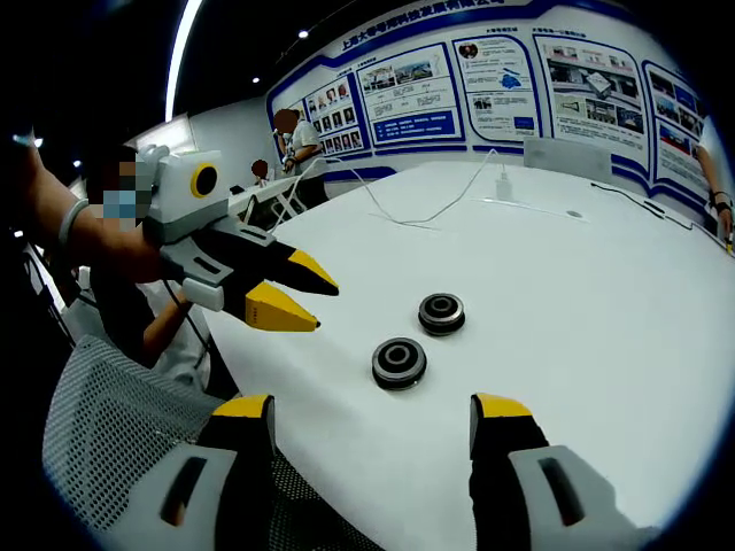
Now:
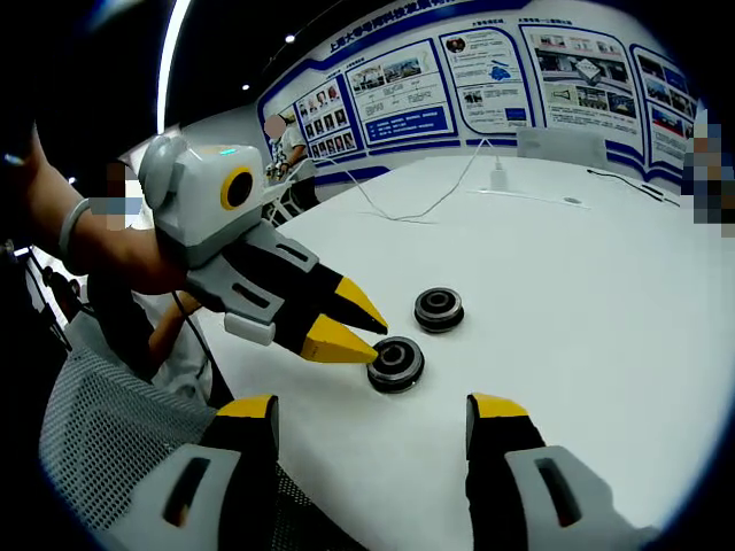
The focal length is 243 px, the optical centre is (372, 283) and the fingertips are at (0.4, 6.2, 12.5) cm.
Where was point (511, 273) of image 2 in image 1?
[512, 282]
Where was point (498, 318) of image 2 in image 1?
[498, 324]
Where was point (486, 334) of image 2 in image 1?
[486, 338]
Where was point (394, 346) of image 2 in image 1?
[399, 346]
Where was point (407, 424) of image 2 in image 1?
[409, 422]
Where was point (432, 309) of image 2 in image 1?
[435, 313]
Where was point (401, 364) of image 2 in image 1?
[405, 364]
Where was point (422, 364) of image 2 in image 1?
[425, 365]
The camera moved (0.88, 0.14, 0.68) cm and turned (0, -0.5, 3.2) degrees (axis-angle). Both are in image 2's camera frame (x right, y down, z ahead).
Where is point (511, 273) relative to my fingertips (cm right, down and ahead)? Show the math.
Same point in image 1: (512, 282)
Lens distortion: too large to triangulate
Depth ≈ 23.8 cm
Right of the camera ≈ 15.5 cm
Down from the camera ≈ -1.1 cm
From the fingertips = (right, down, depth) − fingertips = (15.5, -1.1, 23.8) − (0.4, 6.2, 12.5) = (15.1, -7.3, 11.3) cm
Between the fingers? no
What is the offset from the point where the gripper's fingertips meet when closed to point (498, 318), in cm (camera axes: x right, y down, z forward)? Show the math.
Same point in image 1: (498, 324)
Lens distortion: too large to triangulate
Depth ≈ 19.5 cm
Right of the camera ≈ 11.4 cm
Down from the camera ≈ 3.1 cm
From the fingertips = (right, down, depth) − fingertips = (11.4, 3.1, 19.5) − (0.4, 6.2, 12.5) = (11.0, -3.1, 7.0) cm
Between the fingers? no
